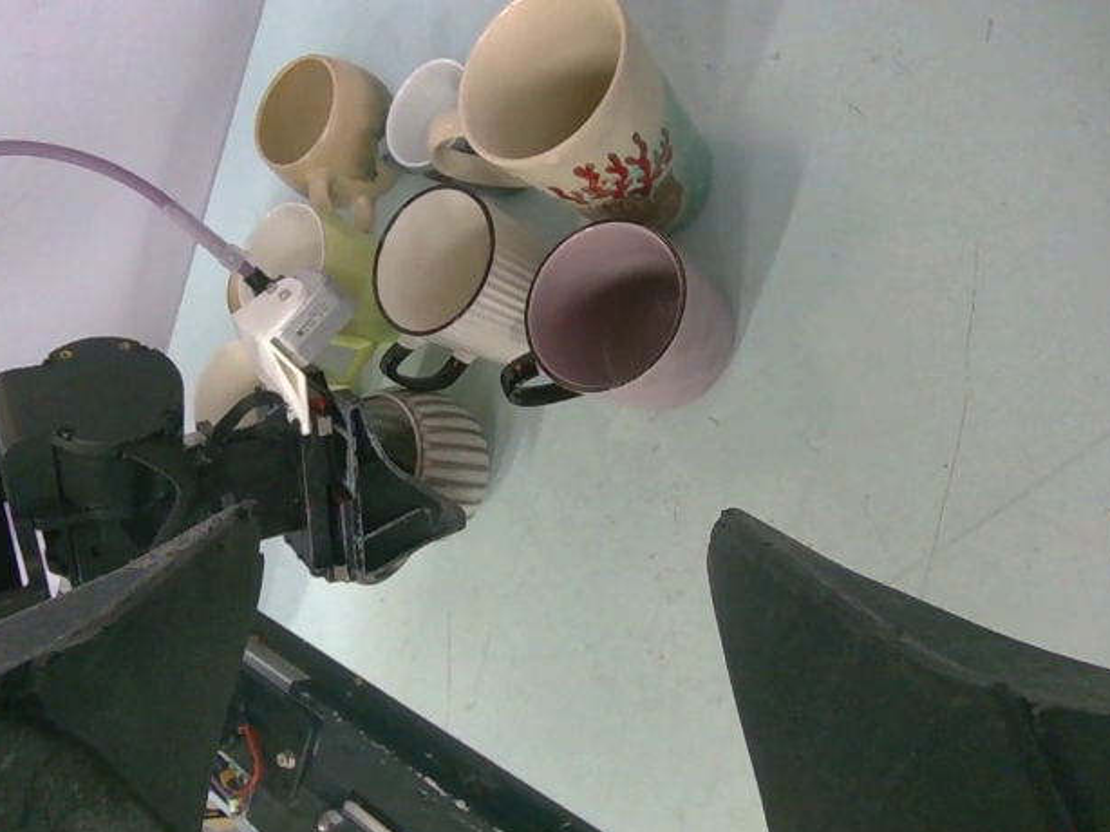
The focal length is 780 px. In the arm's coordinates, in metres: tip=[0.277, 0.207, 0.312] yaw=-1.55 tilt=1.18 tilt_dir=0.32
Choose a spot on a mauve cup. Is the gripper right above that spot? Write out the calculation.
Mauve cup: at (630, 321)
Spot straight below the gripper: (839, 560)
Error right in the image ≈ -0.099 m
Error up in the image ≈ 0.138 m
Image right, in the arm's axes = (cos(yaw), sin(yaw)) = (cos(-1.55), sin(-1.55)) = (0.021, -1.000)
Image up, in the arm's axes = (-sin(yaw), cos(yaw)) = (1.000, 0.021)
Move = error right * image right + error up * image up = -0.099 * (0.021, -1.000) + 0.138 * (1.000, 0.021) = (0.136, 0.102) m
New position = tip + move = (0.277, 0.207) + (0.136, 0.102) = (0.413, 0.309) m
Length of the move = sqrt(0.136^2 + 0.102^2) = 0.170 m
Lined up (within 0.02 m)? 0.170 >= 0.02, so no
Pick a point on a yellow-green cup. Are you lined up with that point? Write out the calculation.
Yellow-green cup: at (301, 239)
Spot straight below the gripper: (839, 560)
Error right in the image ≈ -0.282 m
Error up in the image ≈ 0.204 m
Image right, in the arm's axes = (cos(yaw), sin(yaw)) = (cos(-1.55), sin(-1.55)) = (0.021, -1.000)
Image up, in the arm's axes = (-sin(yaw), cos(yaw)) = (1.000, 0.021)
Move = error right * image right + error up * image up = -0.282 * (0.021, -1.000) + 0.204 * (1.000, 0.021) = (0.198, 0.286) m
New position = tip + move = (0.277, 0.207) + (0.198, 0.286) = (0.475, 0.493) m
Length of the move = sqrt(0.198^2 + 0.286^2) = 0.348 m
Lined up (within 0.02 m)? 0.348 >= 0.02, so no
